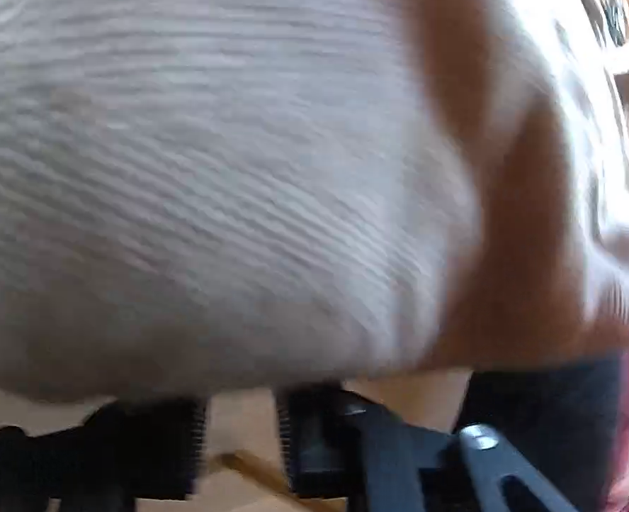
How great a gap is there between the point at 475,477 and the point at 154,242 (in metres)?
0.062

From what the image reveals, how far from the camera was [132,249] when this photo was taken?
4.7 centimetres

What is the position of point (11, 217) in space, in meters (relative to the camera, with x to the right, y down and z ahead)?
(-0.033, -0.004, 0.040)

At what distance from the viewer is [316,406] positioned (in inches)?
3.34

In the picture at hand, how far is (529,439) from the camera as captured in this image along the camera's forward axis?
1.142ft

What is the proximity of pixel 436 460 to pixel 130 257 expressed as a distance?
0.207 ft

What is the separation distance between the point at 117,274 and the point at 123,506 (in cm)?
3.8

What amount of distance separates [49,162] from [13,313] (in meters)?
0.021

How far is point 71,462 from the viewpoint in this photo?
0.197 feet

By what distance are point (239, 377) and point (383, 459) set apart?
0.094 feet

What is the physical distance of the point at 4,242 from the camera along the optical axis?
0.041 metres

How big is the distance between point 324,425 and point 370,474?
0.018 meters

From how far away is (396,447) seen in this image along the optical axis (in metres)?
0.071

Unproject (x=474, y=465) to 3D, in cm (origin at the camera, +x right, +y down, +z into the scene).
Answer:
(2.9, 3.6, 6.6)

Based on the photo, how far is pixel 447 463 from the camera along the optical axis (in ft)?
0.236

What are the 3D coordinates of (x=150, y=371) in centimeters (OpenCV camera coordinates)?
(-2.3, 1.7, 5.9)

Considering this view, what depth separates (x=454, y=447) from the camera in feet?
0.241

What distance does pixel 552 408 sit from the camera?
0.352 m
